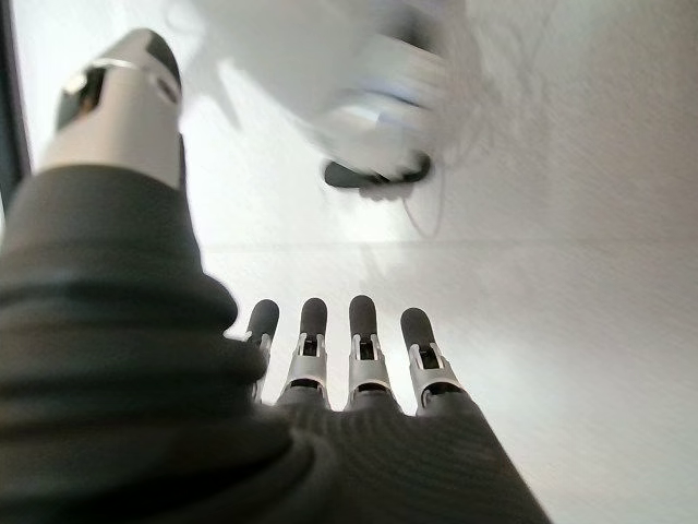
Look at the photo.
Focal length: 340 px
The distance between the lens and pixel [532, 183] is 60.5 cm.
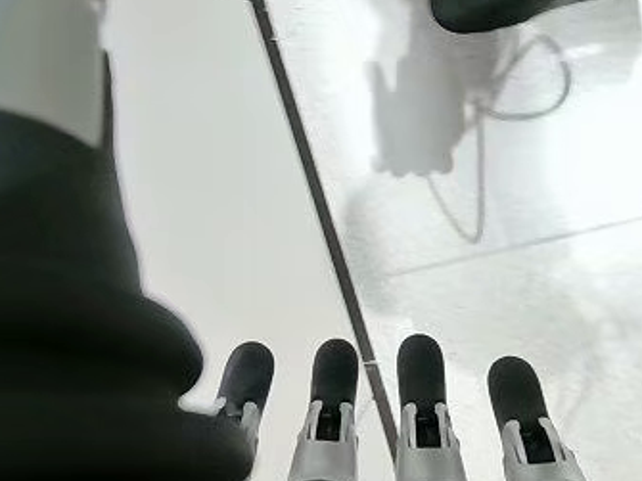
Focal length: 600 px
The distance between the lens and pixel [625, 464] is 59.4 cm.
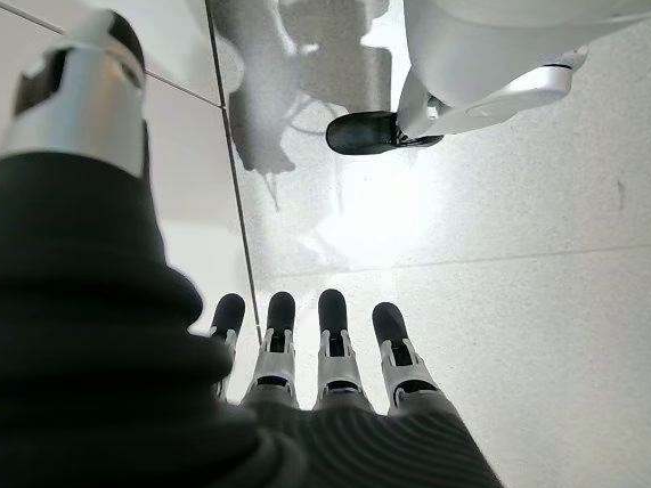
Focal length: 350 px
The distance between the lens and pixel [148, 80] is 30.1 cm.
